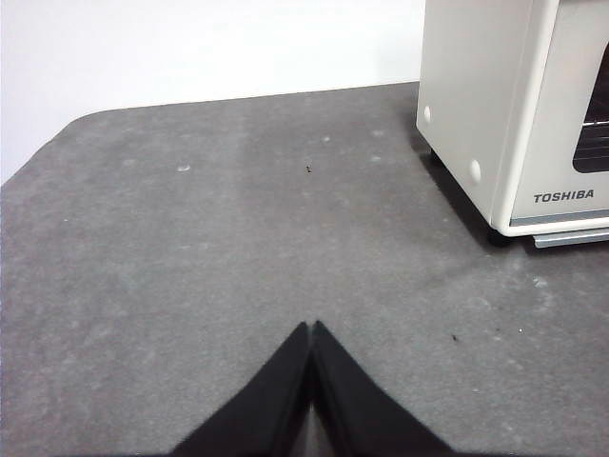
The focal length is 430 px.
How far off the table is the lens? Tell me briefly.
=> The camera is at 8.3in.
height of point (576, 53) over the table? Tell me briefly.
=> It's 5.8in up.
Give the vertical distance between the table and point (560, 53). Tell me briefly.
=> It's 5.9in up.
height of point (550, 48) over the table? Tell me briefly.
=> It's 6.0in up.
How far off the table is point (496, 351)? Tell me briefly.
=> It's 0.0in up.
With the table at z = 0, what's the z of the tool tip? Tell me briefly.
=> The tips are 4.6in up.
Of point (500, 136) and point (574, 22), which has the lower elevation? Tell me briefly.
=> Point (500, 136) is lower.
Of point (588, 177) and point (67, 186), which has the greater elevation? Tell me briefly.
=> Point (588, 177) is higher.
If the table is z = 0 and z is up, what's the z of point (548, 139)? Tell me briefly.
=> It's 3.8in up.
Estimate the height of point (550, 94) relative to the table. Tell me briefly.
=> Its height is 5.0in.
